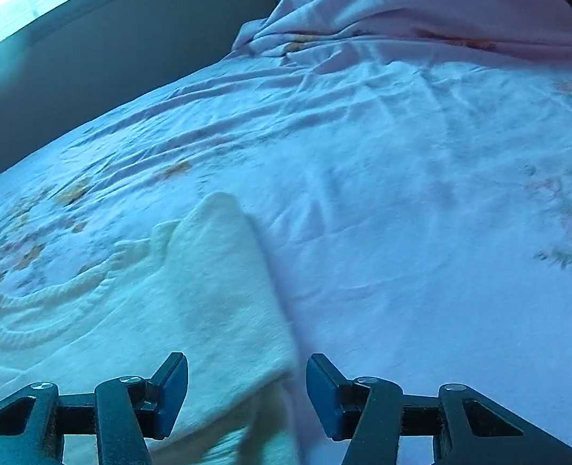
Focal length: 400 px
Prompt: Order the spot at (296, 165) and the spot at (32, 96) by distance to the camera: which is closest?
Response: spot at (296, 165)

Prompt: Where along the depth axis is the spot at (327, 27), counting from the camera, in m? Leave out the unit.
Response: 0.647

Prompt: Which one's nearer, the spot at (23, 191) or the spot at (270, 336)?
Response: spot at (270, 336)

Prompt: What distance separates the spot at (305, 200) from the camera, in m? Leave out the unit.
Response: 0.306

